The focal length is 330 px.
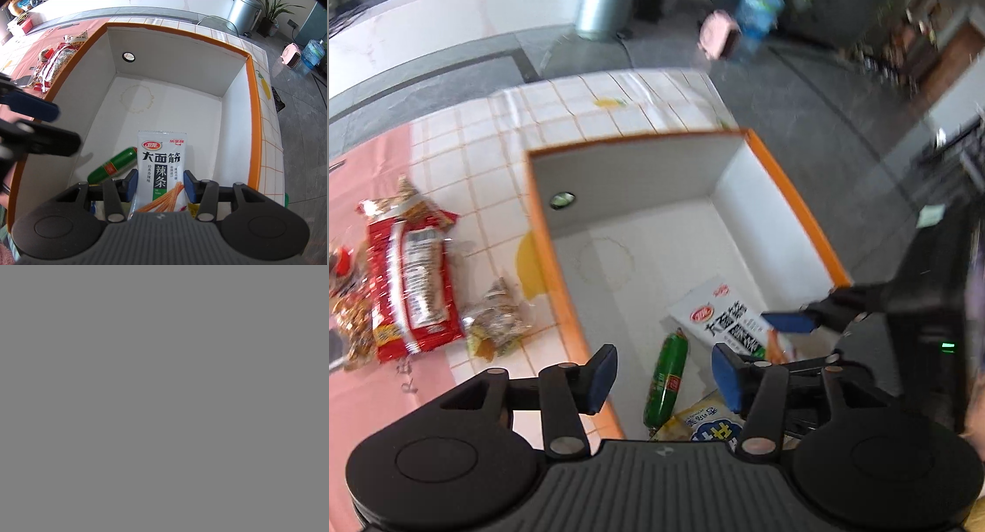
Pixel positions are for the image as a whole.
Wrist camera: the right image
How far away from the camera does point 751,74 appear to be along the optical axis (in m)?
1.458

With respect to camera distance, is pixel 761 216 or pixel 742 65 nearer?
pixel 761 216

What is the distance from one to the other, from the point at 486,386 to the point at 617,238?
0.252 metres

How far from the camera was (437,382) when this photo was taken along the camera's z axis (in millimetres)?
220

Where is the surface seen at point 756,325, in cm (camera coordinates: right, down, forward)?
(8.6, 5.0, 26.7)

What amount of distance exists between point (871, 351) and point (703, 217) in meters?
0.255

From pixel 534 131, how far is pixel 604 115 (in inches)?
3.81

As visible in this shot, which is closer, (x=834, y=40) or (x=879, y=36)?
(x=834, y=40)

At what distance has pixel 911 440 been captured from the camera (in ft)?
0.155

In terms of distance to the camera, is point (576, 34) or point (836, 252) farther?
point (576, 34)

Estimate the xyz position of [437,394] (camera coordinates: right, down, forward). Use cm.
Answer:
(-18.7, 10.8, 21.5)

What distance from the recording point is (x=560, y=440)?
0.061 m

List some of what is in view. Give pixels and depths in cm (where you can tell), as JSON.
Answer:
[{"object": "red snack bag", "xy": [412, 283], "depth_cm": 20.1}, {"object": "pink cloth", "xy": [357, 178]}, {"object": "small clear-wrapped snack", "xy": [497, 318]}, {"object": "blue-and-white packet", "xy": [711, 423], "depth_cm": 20.3}]

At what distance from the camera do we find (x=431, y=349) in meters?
0.210

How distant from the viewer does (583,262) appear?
30.8 centimetres

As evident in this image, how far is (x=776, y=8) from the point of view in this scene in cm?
155.0

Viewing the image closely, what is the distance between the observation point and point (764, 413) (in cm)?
7.0

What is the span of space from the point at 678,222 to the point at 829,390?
0.957 ft
